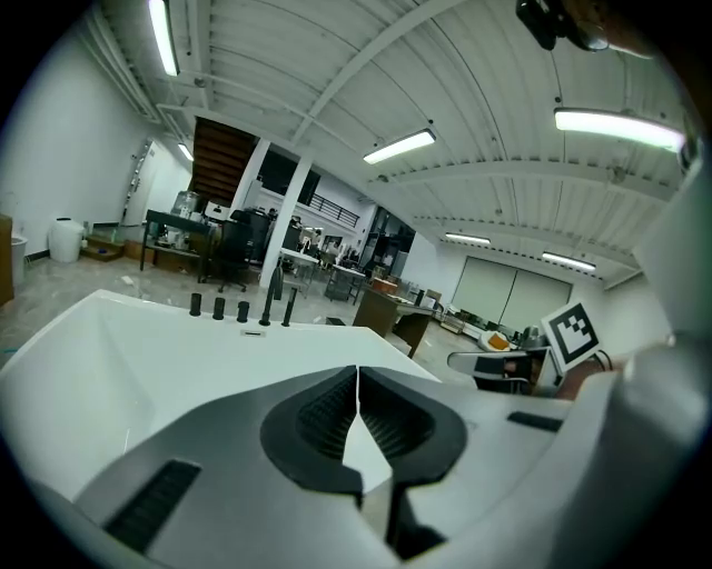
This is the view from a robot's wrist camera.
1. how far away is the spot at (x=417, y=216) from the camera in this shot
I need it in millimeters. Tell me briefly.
From the lens, the spot at (x=417, y=216) is about 4638 millimeters away.
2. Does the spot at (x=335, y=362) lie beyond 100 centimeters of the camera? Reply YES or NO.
NO
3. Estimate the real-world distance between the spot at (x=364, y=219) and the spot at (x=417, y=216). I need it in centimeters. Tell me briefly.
The distance from the spot at (x=364, y=219) to the spot at (x=417, y=216) is 212.5 centimeters.
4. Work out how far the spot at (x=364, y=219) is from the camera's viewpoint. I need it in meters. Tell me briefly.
The spot at (x=364, y=219) sits 6.069 meters from the camera.
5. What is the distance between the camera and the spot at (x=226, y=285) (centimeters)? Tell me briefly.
The depth of the spot at (x=226, y=285) is 238.8 centimeters.
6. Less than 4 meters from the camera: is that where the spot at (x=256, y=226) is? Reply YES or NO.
YES
